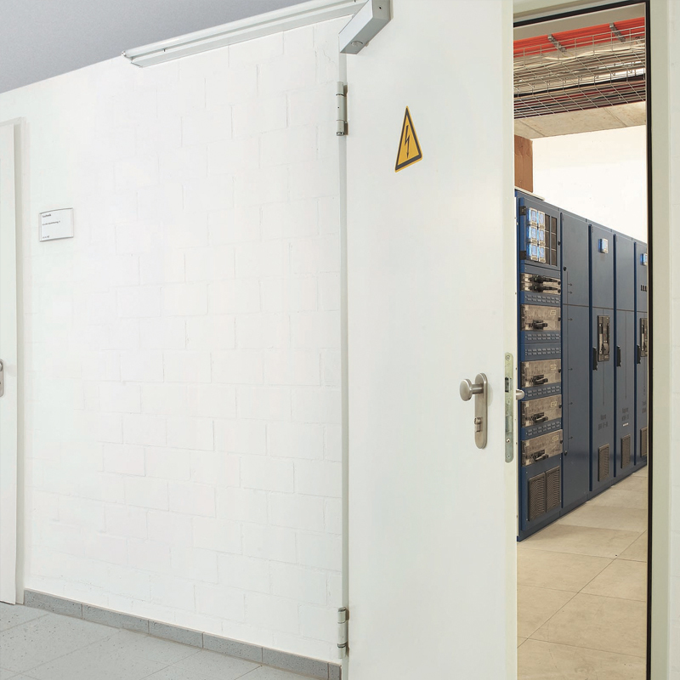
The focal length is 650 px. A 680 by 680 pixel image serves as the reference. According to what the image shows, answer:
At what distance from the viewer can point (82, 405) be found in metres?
2.92

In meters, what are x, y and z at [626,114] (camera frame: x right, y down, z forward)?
(2.31, -1.82, 5.21)

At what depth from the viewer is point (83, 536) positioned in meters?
2.92

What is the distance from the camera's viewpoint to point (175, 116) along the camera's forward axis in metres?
2.64

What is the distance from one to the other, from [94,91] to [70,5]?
1.12ft

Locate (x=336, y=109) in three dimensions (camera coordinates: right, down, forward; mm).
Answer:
(-13, -808, 2266)

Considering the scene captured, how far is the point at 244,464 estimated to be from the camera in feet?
8.17

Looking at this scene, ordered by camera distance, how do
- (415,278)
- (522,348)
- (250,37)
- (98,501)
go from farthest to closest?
(522,348) → (98,501) → (250,37) → (415,278)

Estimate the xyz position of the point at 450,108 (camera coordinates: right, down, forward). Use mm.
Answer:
(262, -550, 1537)

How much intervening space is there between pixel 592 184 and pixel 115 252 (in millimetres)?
5124

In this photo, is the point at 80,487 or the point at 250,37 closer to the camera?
the point at 250,37

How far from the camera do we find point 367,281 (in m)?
2.08

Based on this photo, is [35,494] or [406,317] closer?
[406,317]

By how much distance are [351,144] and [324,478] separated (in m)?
1.17

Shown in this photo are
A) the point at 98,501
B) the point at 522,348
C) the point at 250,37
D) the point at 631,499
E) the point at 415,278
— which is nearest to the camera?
the point at 415,278

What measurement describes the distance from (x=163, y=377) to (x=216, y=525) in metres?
0.64

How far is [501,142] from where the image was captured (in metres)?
1.31

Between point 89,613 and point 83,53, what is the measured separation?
8.29 feet

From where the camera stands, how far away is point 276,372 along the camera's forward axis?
2414mm

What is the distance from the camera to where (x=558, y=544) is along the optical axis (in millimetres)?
4035

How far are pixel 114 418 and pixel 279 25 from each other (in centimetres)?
174

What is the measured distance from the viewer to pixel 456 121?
4.93 ft
